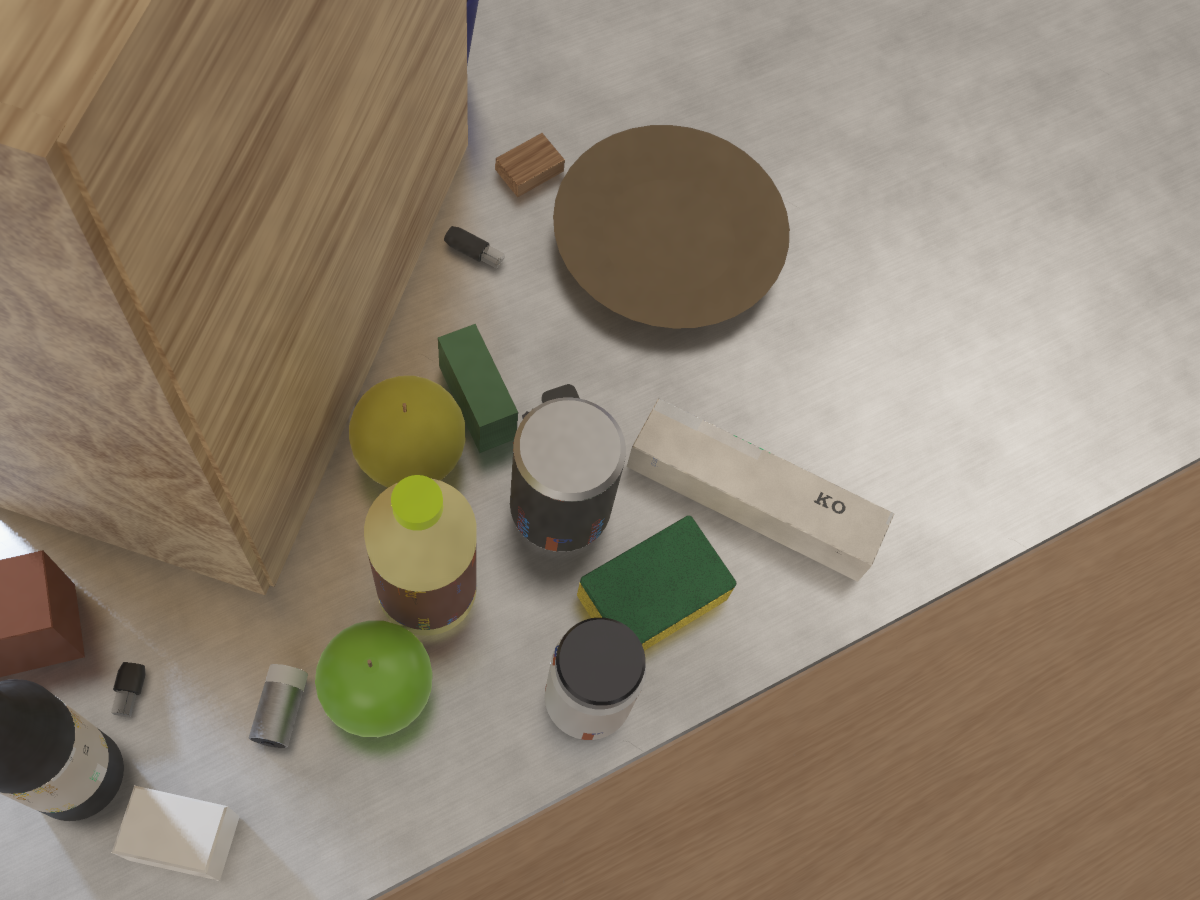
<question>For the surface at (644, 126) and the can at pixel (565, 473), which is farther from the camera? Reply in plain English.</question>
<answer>That's the surface at (644, 126).</answer>
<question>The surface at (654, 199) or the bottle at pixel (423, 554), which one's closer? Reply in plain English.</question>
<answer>The bottle at pixel (423, 554) is closest.</answer>
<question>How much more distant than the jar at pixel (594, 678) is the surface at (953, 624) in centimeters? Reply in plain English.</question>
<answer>That's about 81.3 centimetres.</answer>
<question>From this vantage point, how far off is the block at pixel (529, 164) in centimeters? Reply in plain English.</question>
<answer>The camera is 105.8 centimetres from the block at pixel (529, 164).</answer>
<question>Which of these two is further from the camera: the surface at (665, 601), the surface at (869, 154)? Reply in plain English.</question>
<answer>The surface at (869, 154).</answer>
